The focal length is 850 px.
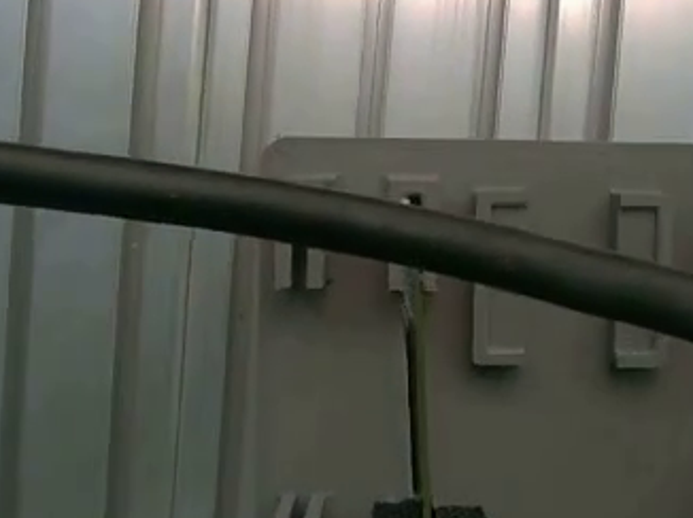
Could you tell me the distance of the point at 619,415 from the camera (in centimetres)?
28.9

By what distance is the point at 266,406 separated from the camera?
29.8 cm

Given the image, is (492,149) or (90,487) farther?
(90,487)

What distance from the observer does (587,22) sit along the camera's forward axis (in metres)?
0.29

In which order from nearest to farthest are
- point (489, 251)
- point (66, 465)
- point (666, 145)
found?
point (489, 251)
point (666, 145)
point (66, 465)

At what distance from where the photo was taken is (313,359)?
295 mm

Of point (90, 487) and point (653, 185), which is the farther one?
point (90, 487)

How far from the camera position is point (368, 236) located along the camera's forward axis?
0.348ft

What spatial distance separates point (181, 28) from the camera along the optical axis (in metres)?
0.30

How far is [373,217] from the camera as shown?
106 millimetres

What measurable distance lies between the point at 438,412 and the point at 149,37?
0.17 m

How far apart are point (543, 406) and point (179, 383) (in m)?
0.13

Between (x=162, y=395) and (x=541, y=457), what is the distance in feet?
0.44

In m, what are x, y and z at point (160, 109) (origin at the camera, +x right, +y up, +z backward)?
(-0.065, 0.053, -0.298)

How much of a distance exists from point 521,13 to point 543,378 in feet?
0.42

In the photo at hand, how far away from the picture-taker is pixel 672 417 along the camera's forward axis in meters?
0.29

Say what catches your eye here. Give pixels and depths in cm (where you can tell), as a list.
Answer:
- black cable (128, 190)
- ram (413, 376)
- tray (596, 419): 28.9 cm

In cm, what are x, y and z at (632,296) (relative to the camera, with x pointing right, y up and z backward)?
(3.3, -0.4, -9.7)
